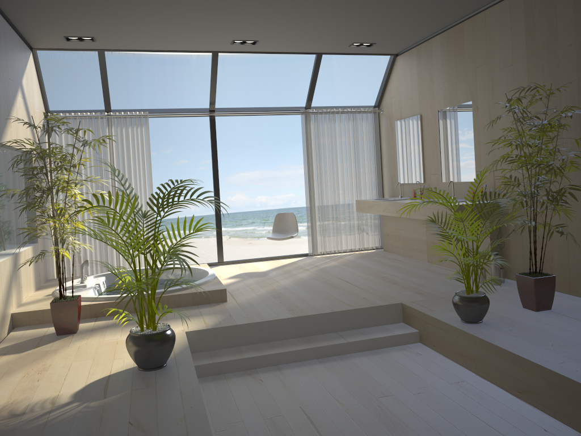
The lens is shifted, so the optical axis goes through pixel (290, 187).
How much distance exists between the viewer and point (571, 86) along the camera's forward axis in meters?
4.13

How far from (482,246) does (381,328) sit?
1.65 metres

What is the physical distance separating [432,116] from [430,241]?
5.03ft

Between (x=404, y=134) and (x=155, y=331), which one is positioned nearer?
(x=155, y=331)

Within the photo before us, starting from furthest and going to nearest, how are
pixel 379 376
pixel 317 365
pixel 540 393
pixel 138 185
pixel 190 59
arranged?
pixel 190 59, pixel 138 185, pixel 317 365, pixel 379 376, pixel 540 393

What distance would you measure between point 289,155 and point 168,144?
13.4 ft

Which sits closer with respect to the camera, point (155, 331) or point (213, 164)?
point (155, 331)

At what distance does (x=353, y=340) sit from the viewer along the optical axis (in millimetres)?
3918

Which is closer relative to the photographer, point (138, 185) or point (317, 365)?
point (317, 365)

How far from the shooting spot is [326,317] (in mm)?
4131

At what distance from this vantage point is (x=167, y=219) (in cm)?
1667

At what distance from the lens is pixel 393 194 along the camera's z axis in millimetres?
7240

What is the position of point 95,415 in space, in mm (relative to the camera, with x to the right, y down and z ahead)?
(-964, 1125, 2485)

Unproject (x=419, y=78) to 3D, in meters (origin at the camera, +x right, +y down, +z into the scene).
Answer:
(1.64, -1.39, 6.38)

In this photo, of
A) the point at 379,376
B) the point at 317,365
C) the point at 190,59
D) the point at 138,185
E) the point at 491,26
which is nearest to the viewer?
the point at 379,376

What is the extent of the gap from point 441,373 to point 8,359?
2.94 m

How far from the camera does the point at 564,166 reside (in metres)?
3.88

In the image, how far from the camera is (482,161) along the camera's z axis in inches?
208

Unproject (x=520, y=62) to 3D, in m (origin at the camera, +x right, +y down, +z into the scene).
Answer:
(2.14, -1.17, 4.67)

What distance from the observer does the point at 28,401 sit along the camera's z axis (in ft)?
8.84

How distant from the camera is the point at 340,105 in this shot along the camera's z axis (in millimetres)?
17415

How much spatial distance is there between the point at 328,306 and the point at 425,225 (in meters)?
2.37

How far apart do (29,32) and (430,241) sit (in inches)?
196
